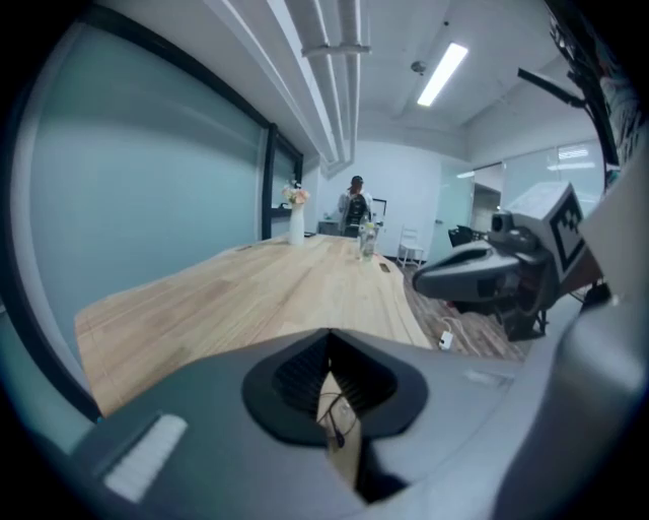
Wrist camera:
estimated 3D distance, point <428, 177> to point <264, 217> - 3.52 m.
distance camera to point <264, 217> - 1.44 m.
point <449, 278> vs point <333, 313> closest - Point <449, 278>.
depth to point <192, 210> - 0.72 m.
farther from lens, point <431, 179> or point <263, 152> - Point <431, 179>.
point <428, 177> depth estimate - 2.86 m.
